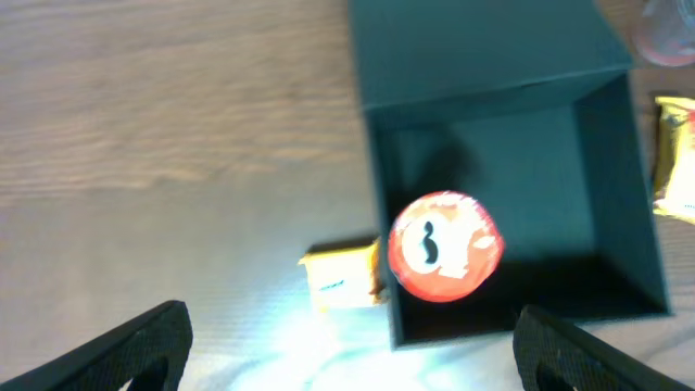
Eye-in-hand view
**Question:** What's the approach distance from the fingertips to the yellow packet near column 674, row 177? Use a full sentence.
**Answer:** The forward distance from the fingertips along the gripper's axis to the yellow packet near column 674, row 177 is 19.9 cm.

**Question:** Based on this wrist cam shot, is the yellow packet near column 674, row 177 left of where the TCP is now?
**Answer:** Nope.

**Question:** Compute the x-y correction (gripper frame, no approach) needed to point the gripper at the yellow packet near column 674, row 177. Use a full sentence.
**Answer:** The in-plane displacement from the gripper axis to the yellow packet near column 674, row 177 amounts to 27.2 cm to the right and 4.2 cm down.

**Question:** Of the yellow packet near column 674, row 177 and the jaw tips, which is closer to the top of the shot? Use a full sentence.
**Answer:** The yellow packet near column 674, row 177 is closer to the top edge than the jaw tips.

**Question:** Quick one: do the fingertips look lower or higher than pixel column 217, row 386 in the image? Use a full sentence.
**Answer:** In the image, the fingertips appear higher than pixel column 217, row 386.

